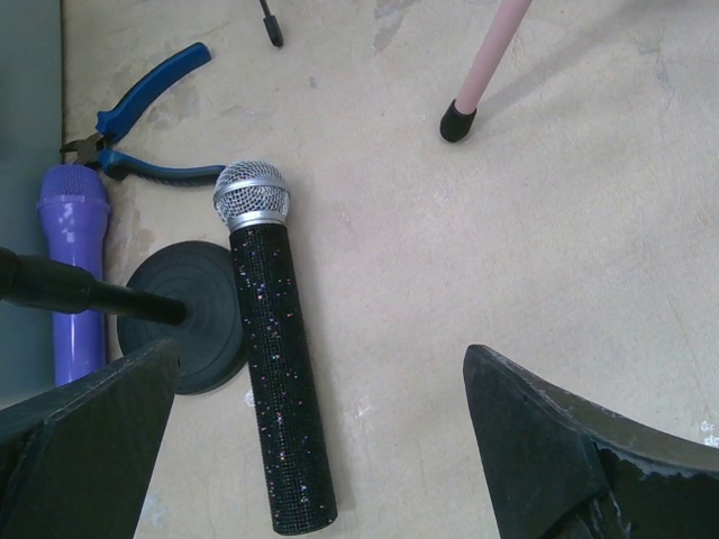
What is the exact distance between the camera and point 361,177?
34.3 cm

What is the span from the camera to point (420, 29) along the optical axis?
35.8 cm

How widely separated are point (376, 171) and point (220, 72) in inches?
6.38

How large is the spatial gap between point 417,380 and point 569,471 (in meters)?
0.228

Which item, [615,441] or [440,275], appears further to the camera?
[440,275]

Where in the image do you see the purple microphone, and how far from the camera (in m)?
(75,234), 0.341 m

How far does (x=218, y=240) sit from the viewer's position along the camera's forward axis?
14.02 inches

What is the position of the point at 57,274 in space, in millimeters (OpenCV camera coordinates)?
(-143, 2, 223)

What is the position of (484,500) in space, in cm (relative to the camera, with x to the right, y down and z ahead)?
(7.3, 13.5, 28.4)

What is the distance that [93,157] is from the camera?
14.82 inches

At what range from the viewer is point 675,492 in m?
0.056

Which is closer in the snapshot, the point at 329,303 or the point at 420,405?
the point at 420,405

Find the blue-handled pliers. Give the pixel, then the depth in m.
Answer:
(137,112), 0.393 m

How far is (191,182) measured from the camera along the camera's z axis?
0.362 m

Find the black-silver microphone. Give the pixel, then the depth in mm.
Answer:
(283, 371), 290 mm

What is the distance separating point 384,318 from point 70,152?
0.963 ft

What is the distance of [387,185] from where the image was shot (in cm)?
33.8

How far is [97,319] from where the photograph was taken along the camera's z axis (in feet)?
1.126

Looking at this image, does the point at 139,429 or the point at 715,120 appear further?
the point at 715,120

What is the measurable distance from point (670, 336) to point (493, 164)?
0.481 feet
